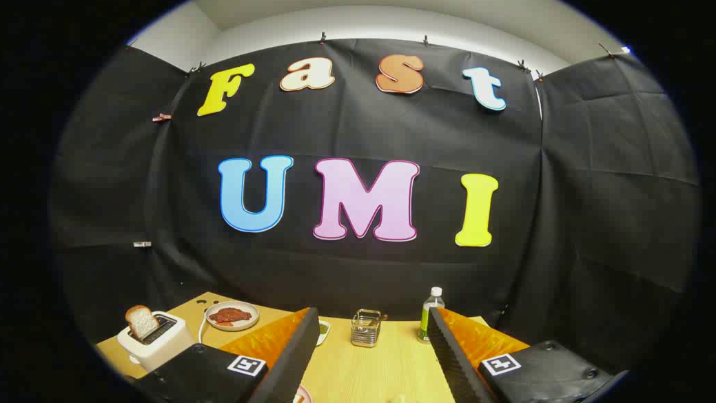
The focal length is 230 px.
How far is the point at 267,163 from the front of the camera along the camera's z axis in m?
0.813

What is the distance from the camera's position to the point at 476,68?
796 mm

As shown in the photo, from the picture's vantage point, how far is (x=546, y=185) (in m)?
0.709

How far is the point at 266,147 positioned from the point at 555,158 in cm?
120.2

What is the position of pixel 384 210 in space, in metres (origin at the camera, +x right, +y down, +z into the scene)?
(0.091, 0.035, 0.781)

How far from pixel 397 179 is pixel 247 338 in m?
0.742

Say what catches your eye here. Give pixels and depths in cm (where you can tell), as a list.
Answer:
- white toaster [155, 344]
- white cap [437, 291]: 52.8 cm
- small wire basket [366, 328]
- small green dish [323, 329]

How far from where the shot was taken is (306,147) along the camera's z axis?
809 millimetres

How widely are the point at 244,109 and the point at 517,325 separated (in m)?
1.638

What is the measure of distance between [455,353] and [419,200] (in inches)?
28.71

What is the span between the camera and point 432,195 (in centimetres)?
77.6

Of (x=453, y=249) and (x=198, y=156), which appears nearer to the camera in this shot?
(x=453, y=249)

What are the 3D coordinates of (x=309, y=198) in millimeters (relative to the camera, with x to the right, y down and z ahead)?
(-176, -16, 798)

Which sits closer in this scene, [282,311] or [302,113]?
[282,311]

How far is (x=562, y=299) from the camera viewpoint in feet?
1.670

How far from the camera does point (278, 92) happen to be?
0.834 metres

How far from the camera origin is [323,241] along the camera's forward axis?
789 millimetres
